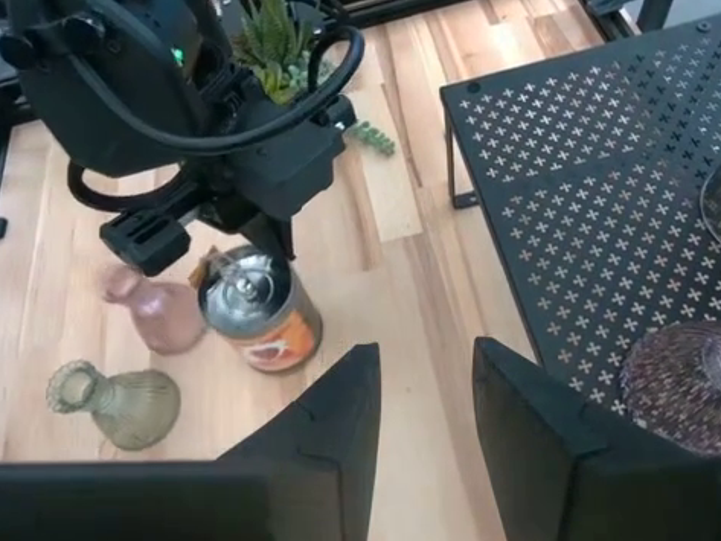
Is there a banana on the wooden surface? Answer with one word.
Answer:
No
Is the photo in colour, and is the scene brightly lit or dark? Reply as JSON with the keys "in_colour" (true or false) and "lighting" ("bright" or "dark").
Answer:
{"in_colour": true, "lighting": "bright"}
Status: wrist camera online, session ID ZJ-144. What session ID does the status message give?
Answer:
The session ID is ZJ-144.
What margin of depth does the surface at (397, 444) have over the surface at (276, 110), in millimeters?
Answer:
100 millimetres.
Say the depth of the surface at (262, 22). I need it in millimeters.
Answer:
490 millimetres.
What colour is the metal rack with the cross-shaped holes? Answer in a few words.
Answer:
Black or dark grey
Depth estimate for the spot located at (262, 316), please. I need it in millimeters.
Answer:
352 millimetres.
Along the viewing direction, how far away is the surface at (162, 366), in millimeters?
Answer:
459 millimetres.
